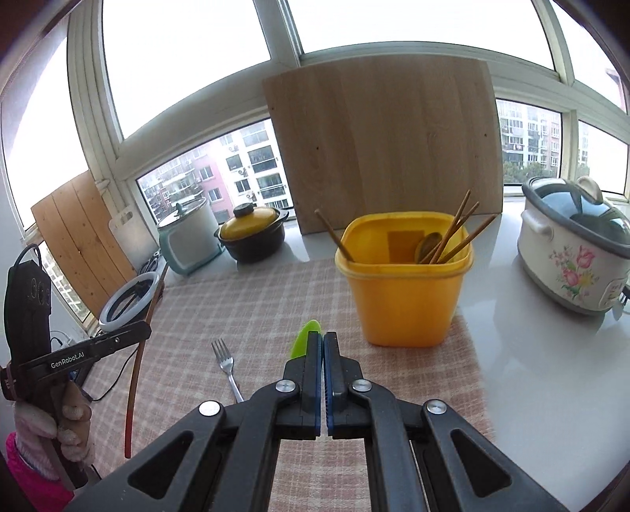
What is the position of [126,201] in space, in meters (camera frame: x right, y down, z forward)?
(-0.713, -0.272, 0.667)

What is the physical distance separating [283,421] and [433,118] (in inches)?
23.56

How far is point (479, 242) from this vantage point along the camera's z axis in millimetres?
433

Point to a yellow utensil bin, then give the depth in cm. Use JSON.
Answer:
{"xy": [406, 299], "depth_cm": 23.3}

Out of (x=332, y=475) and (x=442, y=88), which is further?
(x=442, y=88)

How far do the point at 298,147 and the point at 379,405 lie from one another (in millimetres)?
555

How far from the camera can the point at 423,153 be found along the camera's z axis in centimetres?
46.8

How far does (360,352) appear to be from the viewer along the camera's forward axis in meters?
0.312

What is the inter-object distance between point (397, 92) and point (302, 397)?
57.9 centimetres

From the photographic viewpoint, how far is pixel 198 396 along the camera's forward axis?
0.301m

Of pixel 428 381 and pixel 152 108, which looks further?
pixel 152 108

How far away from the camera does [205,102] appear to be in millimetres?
476

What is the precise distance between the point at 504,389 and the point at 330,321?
10.82 inches

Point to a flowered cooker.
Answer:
(575,256)

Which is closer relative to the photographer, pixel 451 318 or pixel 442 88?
pixel 451 318

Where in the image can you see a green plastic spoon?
[304,338]

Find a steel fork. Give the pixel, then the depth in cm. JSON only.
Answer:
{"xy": [225, 364], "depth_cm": 34.1}

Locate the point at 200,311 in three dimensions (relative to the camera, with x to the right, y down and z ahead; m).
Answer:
(-0.247, 0.080, 0.464)

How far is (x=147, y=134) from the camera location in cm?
52.8

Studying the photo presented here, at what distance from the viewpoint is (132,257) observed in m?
0.695

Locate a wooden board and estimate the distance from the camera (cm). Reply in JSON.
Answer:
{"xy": [390, 146], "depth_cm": 47.4}

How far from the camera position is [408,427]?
6.2cm
